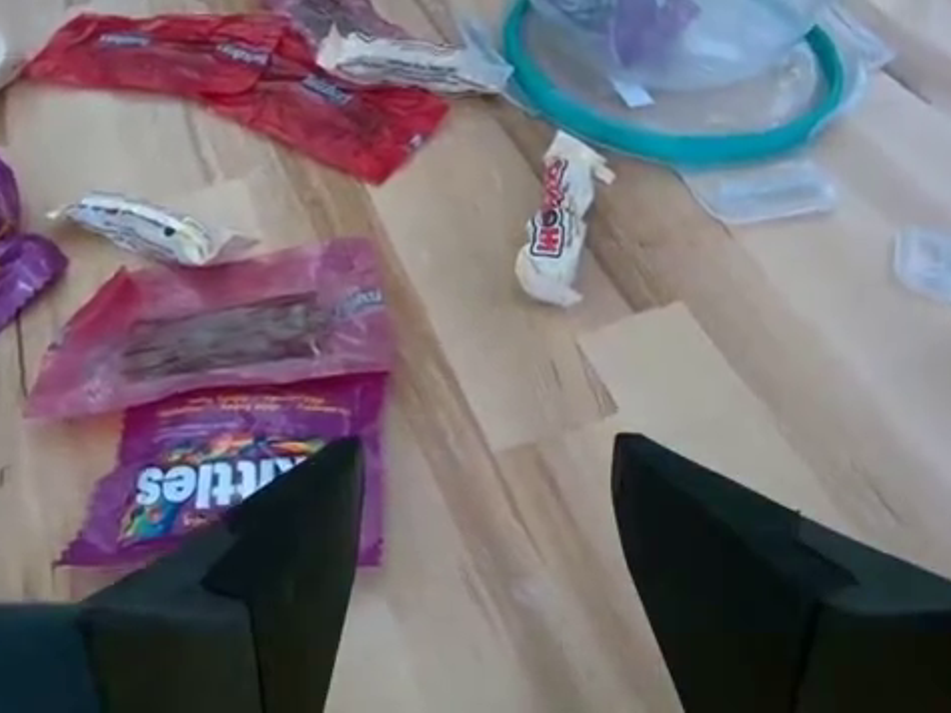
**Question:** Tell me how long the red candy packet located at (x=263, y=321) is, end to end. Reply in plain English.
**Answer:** A ruler laid along the red candy packet located at (x=263, y=321) would read about 10.7cm.

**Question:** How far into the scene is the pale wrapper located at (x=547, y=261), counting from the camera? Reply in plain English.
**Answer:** Measured from the camera, the pale wrapper located at (x=547, y=261) is 22.2cm away.

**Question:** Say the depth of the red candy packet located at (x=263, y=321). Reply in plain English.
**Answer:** The image puts the red candy packet located at (x=263, y=321) at a depth of 20.9cm.

